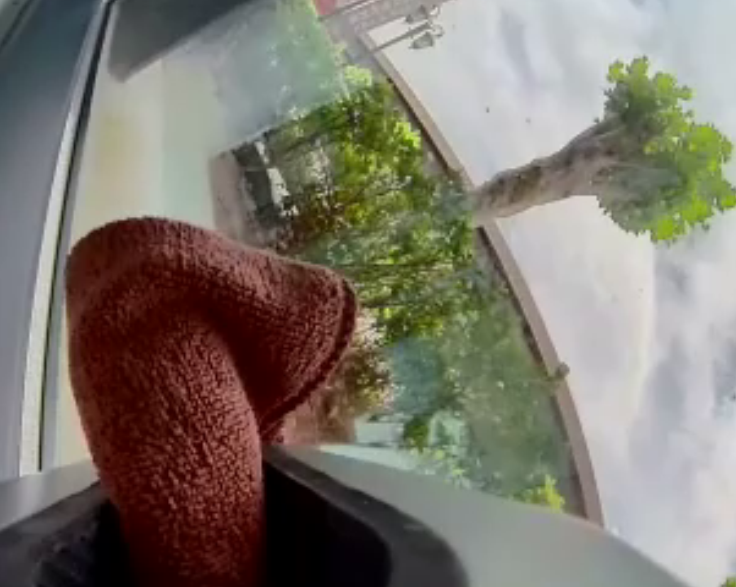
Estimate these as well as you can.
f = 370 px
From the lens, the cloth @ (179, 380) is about 6.9 cm away.
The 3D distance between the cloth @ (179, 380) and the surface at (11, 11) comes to 45.3 cm.
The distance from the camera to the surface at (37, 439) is 13.2 cm.
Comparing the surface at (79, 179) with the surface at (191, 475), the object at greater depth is the surface at (79, 179).
